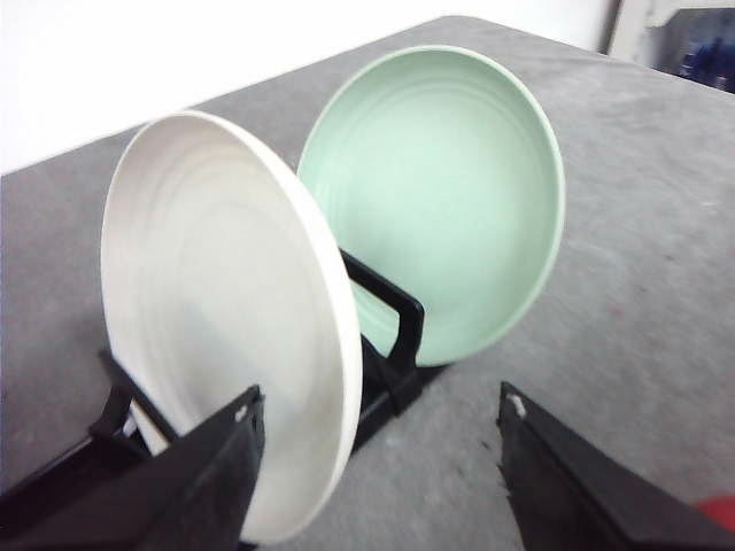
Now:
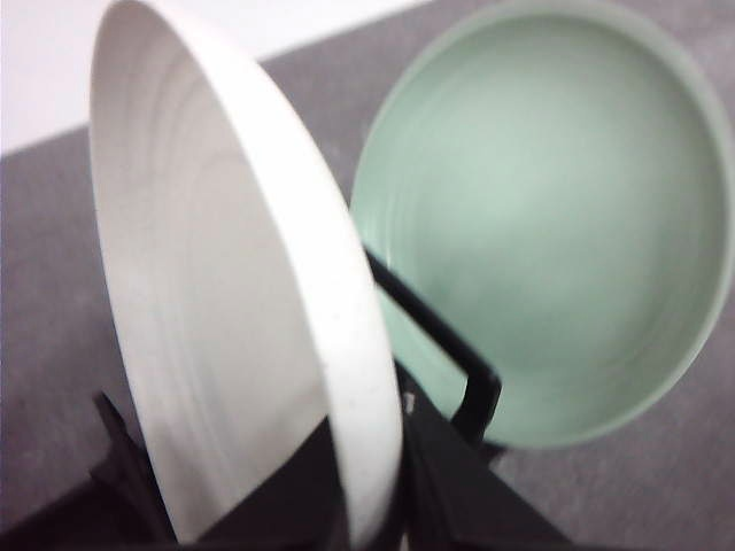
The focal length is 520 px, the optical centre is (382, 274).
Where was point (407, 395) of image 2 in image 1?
on the gripper
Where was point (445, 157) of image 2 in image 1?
[364, 162]
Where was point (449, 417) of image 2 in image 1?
[386, 354]
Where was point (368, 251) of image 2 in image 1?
hidden
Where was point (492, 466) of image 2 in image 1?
[420, 395]
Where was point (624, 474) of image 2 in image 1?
[518, 388]
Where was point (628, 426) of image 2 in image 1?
[519, 356]
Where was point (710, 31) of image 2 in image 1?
[562, 75]
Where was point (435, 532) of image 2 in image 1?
on the gripper
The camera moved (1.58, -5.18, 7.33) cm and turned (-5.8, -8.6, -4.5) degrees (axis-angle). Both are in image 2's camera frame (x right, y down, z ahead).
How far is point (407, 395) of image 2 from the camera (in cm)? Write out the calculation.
In image 1: it moves with the camera, so can't triangulate
Depth by eye ≈ 12.1 cm
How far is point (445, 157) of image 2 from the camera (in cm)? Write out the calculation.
In image 1: (364, 162)
Lens distortion: small
Corrected for the turn = (364, 162) rotated by (5.8, 8.6, 4.5) degrees = (454, 106)
Shift in y = 106 − 157 = -51 px
Pixels from centre = 106 − 274 = -168 px
Depth = (focal length × move down − pixels from centre × move ahead) ÷ shift = (520 × (-5.18) − (-168) × 7.33) ÷ (-51) = (-2693.6 − (-1231.44)) ÷ (-51) = -1462.16 ÷ (-51) = 28.7 cm
